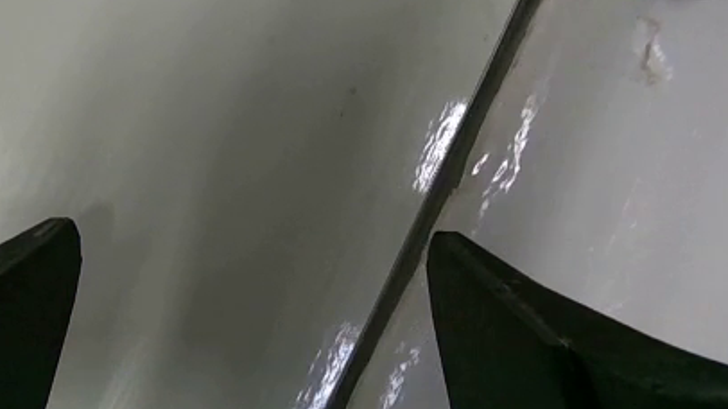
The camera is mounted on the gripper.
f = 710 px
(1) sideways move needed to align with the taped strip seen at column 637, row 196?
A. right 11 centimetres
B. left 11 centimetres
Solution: A. right 11 centimetres
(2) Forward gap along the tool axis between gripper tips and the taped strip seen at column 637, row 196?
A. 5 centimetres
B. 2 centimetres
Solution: A. 5 centimetres
